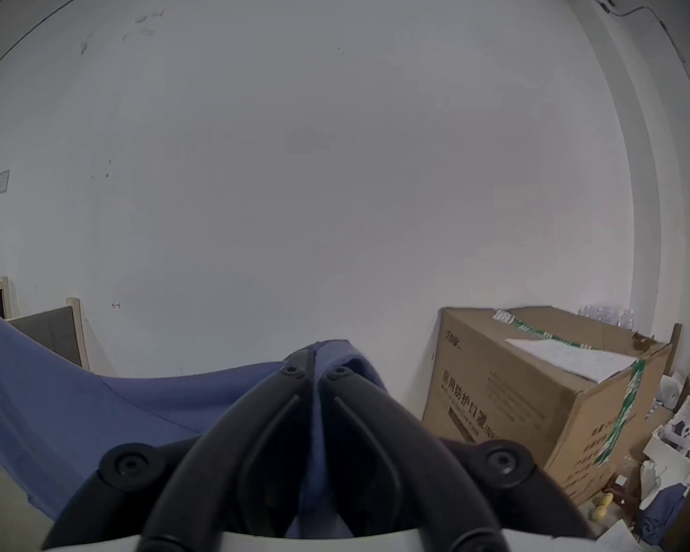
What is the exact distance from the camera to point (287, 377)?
0.298 ft

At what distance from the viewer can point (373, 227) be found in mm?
857

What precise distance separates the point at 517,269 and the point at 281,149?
980mm

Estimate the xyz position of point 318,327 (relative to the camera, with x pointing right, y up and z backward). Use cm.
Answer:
(-8.7, -17.6, -88.7)

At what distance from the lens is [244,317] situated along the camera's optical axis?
865 millimetres

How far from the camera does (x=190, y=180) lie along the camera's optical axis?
2.591ft

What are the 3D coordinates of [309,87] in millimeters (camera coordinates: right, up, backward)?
(-114, 667, -778)

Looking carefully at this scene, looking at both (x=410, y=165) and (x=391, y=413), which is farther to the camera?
(x=410, y=165)

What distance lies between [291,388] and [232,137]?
0.944 metres

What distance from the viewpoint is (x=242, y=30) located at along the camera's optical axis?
71.5cm

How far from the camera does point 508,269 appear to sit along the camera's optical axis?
905mm

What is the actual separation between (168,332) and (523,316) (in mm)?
1284

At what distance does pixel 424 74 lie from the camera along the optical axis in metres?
0.794

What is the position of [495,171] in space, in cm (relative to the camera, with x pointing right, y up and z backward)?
(58.1, 37.3, -85.5)

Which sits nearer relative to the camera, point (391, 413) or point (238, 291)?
point (391, 413)

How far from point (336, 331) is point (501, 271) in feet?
2.122

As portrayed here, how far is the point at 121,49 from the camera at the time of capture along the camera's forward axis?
65.2 cm

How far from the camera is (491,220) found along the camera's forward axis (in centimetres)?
87.8

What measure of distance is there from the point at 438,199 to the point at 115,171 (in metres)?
1.280

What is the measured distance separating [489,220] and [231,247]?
0.921 meters

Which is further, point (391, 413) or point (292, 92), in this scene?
point (292, 92)
